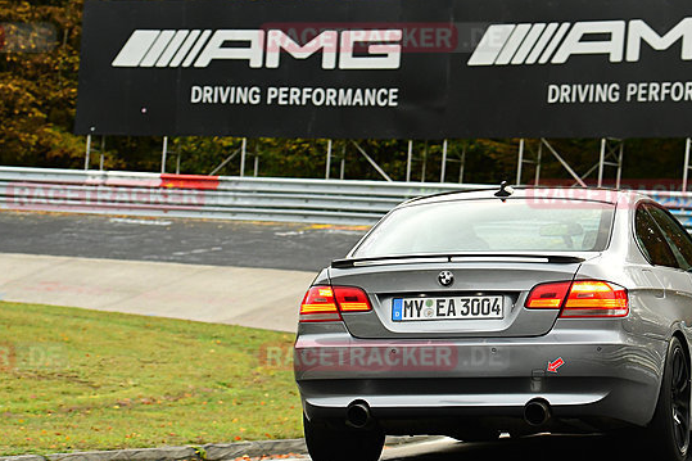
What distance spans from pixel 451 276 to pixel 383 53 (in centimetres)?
2575

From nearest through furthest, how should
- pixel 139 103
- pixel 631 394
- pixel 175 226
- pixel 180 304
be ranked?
pixel 631 394 < pixel 180 304 < pixel 175 226 < pixel 139 103

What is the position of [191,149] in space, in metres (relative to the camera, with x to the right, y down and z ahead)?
(-4.54, -2.39, 43.20)

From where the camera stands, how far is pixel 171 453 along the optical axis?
9.86 metres

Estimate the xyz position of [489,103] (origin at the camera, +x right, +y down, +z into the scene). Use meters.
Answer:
(3.10, -2.74, 31.36)

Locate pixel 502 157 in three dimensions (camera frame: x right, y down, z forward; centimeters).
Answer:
(423, -198, 3933)

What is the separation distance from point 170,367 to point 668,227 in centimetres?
736

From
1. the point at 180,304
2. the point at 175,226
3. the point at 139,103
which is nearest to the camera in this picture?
the point at 180,304

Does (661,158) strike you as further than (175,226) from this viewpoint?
Yes

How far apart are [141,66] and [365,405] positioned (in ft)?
95.8

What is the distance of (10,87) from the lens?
44789 millimetres

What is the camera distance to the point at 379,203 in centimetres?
3005

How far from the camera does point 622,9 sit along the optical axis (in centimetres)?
2966

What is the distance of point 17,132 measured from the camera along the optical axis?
44756 millimetres

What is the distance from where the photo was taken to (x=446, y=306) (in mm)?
7174

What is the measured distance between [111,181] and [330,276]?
2590 centimetres

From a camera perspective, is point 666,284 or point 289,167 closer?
point 666,284

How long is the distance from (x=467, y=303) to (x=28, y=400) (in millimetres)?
6201

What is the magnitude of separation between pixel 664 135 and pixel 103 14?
14681 millimetres

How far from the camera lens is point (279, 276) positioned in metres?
23.1

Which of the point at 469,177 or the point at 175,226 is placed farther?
the point at 469,177

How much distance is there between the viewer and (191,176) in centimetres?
3162

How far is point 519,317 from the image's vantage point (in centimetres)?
705
